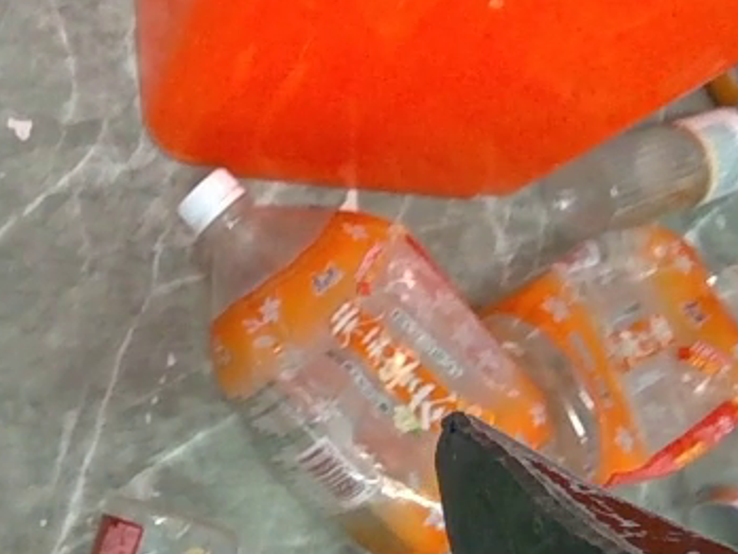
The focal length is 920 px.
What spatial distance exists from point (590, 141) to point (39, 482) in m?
0.32

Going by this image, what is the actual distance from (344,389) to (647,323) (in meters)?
0.20

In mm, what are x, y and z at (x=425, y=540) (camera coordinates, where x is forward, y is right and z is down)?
(386, 22, 110)

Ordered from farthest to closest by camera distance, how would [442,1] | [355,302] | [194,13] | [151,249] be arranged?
[151,249]
[355,302]
[194,13]
[442,1]

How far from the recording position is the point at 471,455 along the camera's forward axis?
0.436ft

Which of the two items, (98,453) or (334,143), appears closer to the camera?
(98,453)

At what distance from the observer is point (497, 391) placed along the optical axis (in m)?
0.41

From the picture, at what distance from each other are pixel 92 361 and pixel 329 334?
0.11m

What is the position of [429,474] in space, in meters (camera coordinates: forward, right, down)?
(0.390, 0.024, 0.083)

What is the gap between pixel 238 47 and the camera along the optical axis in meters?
0.38

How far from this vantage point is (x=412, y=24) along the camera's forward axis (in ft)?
1.19

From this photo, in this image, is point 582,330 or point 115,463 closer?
point 115,463

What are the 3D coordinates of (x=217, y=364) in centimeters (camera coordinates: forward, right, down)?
(39.9, -6.7, 3.8)

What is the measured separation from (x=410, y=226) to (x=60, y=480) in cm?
23.6

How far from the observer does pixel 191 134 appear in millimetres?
442

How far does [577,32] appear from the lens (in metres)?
0.39

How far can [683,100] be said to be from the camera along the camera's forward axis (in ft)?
2.09

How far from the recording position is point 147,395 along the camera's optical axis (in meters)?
0.41

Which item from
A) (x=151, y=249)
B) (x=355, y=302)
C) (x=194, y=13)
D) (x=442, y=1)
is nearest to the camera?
(x=442, y=1)

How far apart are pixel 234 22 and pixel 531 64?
0.13m

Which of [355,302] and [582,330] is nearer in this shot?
[355,302]

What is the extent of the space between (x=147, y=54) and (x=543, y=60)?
18.9cm

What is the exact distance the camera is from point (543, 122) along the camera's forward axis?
46.0cm
